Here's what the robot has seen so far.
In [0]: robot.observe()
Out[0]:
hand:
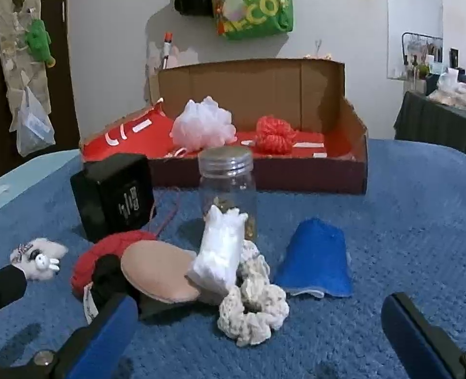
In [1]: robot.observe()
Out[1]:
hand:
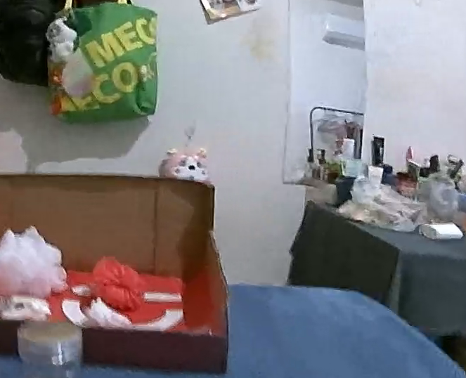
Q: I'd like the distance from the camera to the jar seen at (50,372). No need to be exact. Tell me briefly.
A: Estimated at 9 inches.
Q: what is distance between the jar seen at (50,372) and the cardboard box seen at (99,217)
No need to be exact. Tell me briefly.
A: Around 15 inches.
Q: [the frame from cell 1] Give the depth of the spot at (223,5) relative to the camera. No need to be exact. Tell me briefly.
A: Around 56 inches.
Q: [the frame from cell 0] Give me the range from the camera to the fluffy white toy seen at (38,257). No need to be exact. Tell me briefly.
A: Estimated at 8 inches.
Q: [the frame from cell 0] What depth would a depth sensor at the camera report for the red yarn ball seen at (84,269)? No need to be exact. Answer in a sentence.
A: The camera is 7 inches from the red yarn ball seen at (84,269).
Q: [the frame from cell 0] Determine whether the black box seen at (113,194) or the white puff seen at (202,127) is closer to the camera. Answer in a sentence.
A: The nearer one is the black box.
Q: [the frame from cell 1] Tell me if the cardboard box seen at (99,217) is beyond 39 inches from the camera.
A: no
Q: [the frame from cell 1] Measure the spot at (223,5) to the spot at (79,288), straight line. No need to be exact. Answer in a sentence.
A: I'd say 48 inches.
